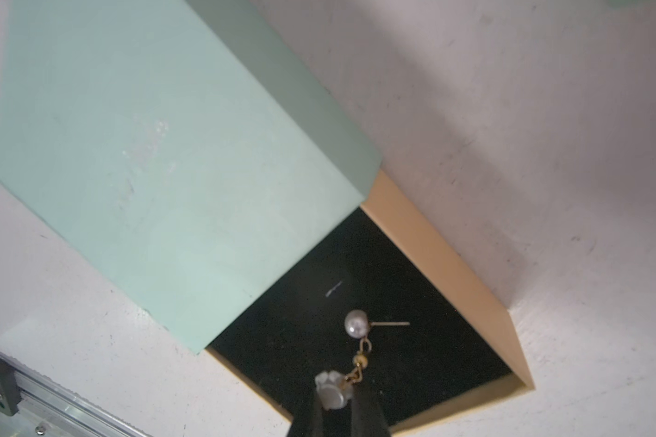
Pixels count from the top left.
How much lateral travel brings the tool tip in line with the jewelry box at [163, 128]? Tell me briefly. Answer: 0.041 metres left, approximately.
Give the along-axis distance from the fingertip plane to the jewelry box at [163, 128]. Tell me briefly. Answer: 0.019 metres along the approach axis.
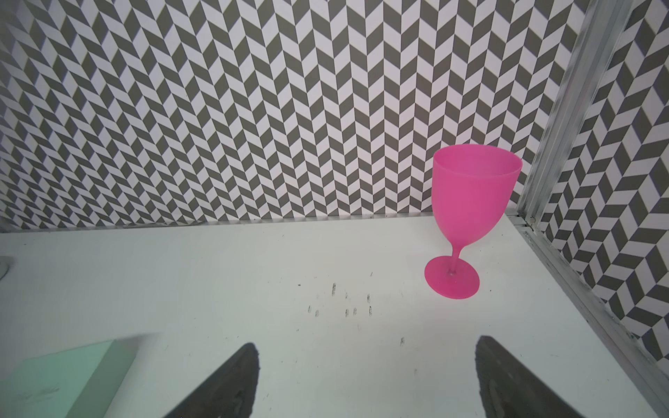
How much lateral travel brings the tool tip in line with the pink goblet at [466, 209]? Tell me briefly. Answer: 0.121 metres right, approximately.
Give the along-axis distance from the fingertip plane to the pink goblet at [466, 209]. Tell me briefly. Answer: 0.154 metres along the approach axis.
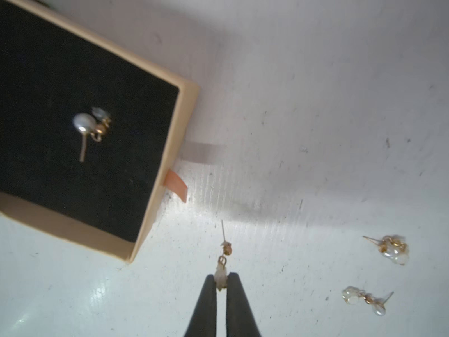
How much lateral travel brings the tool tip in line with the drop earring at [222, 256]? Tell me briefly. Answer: 0.008 metres right, approximately.
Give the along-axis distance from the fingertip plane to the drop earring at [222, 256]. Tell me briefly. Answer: 0.026 metres along the approach axis.
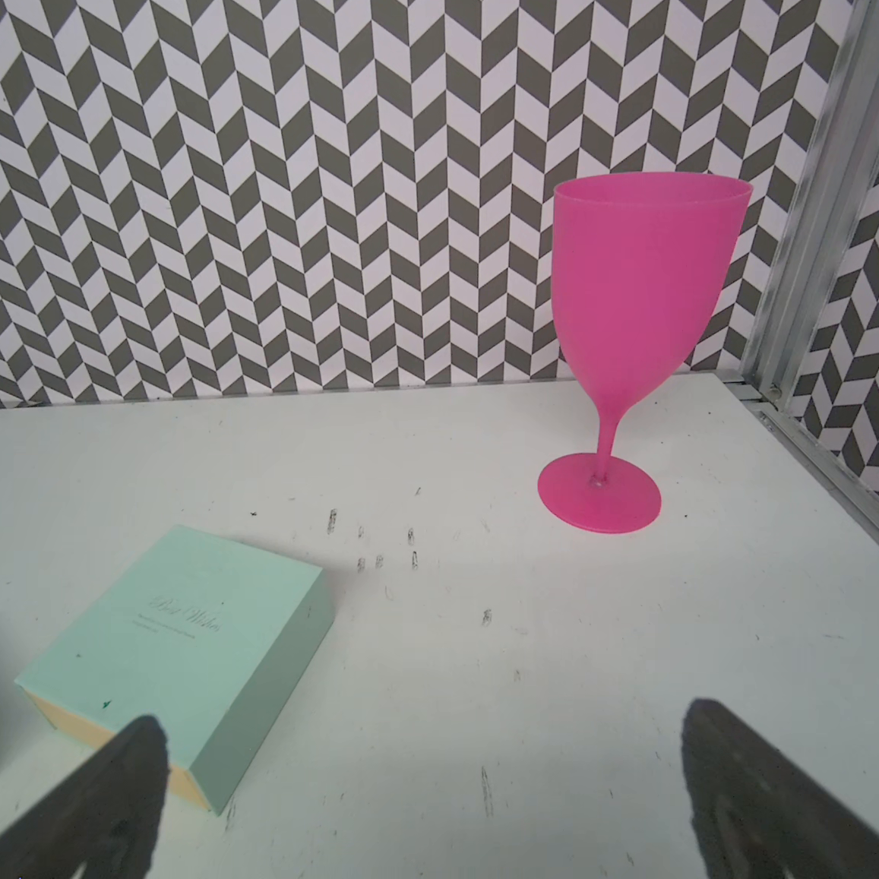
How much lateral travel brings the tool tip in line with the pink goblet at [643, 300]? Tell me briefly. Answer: 0.120 metres right, approximately.
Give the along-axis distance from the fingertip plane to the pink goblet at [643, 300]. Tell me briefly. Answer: 0.175 metres along the approach axis.
